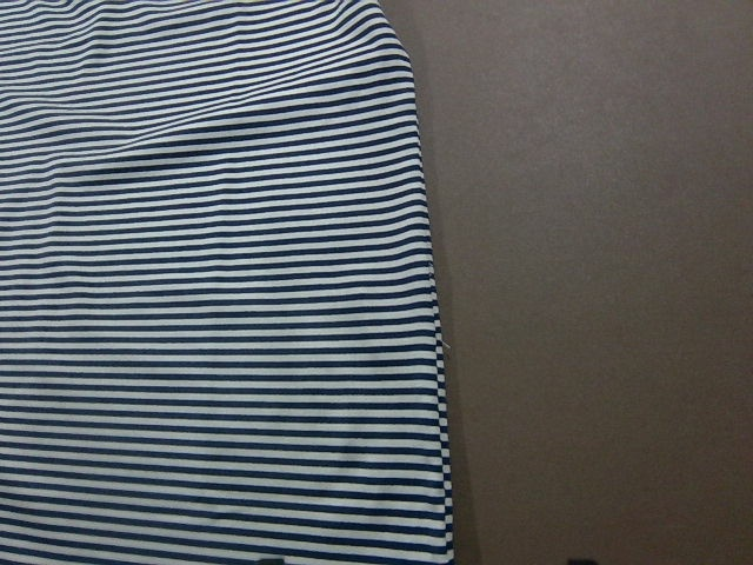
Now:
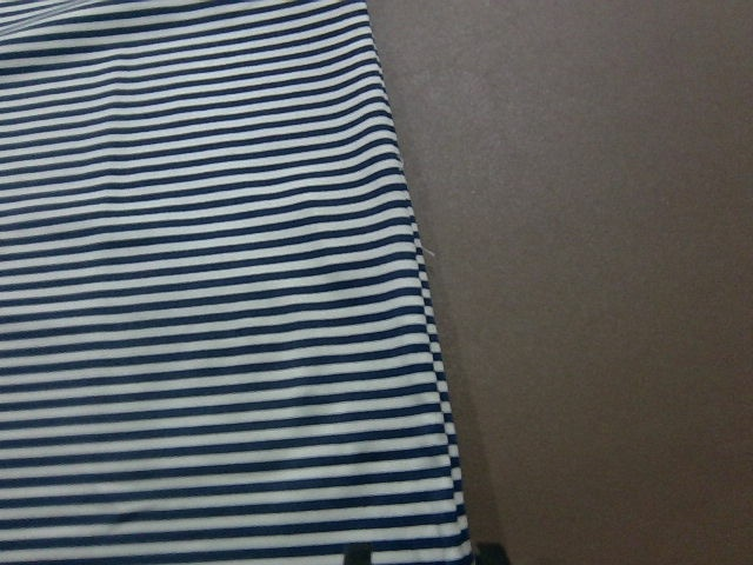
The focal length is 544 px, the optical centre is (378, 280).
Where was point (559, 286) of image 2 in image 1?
[545, 382]
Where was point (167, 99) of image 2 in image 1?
[262, 199]
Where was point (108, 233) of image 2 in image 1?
[217, 305]
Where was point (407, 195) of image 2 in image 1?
[434, 296]
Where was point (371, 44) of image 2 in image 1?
[417, 163]
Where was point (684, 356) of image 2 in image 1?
[636, 450]
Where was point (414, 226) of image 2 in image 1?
[437, 323]
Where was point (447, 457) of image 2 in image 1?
[443, 506]
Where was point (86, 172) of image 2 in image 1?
[202, 255]
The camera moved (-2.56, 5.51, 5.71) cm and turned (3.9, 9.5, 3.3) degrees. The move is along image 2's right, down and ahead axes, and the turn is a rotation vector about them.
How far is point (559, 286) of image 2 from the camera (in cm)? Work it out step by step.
Match in image 1: (545, 382)
Lens distortion: small
With the camera's turn undone = (545, 382) rotated by (-3.9, -9.5, -3.3) degrees = (458, 409)
Parallax in y = 409 − 286 = 123 px
Pixels from centre = 409 − 280 = 129 px
Depth = (focal length × move down − pixels from centre × move ahead) ÷ parallax = (544 × 5.51 − 129 × 5.71) ÷ 123 = (2997.44 − 736.59) ÷ 123 = 2260.85 ÷ 123 = 18.4 cm
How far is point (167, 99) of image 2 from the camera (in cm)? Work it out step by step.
Match in image 1: (262, 199)
Lens distortion: small
With the camera's turn undone = (262, 199) rotated by (-3.9, -9.5, -3.3) degrees = (161, 243)
Parallax in y = 243 − 99 = 144 px
Pixels from centre = 243 − 280 = -37 px
Depth = (focal length × move down − pixels from centre × move ahead) ÷ parallax = (544 × 5.51 − (-37) × 5.71) ÷ 144 = (2997.44 − (-211.27)) ÷ 144 = 3208.71 ÷ 144 = 22.3 cm
